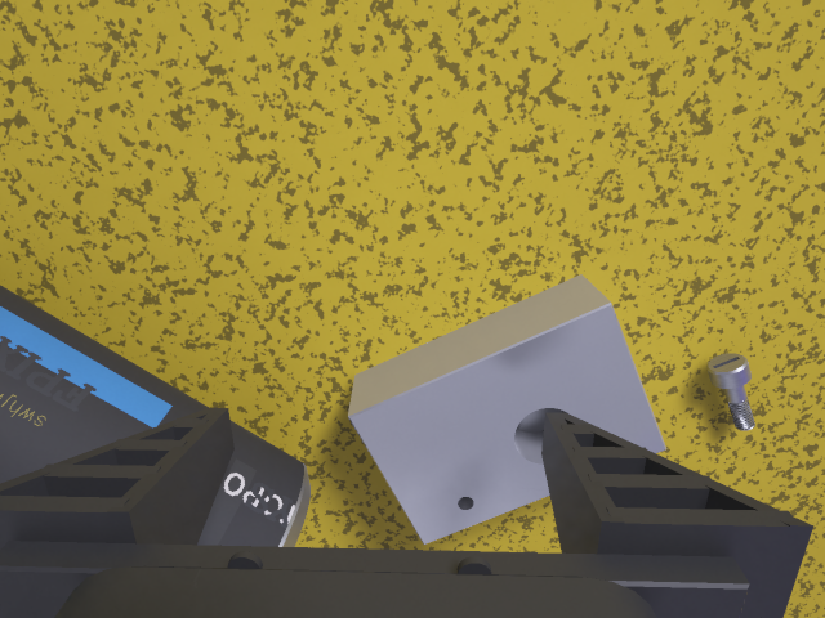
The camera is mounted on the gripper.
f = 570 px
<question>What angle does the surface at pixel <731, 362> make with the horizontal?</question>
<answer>Roughly 89°.</answer>
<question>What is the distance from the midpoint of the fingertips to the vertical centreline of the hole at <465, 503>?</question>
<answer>Roughly 4.4 centimeters.</answer>
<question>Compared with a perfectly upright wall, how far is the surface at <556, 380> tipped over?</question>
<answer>Roughly 90°.</answer>
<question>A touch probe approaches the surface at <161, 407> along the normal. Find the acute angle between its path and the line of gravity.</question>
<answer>Roughly 90°.</answer>
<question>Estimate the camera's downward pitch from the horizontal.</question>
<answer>Roughly 70°.</answer>
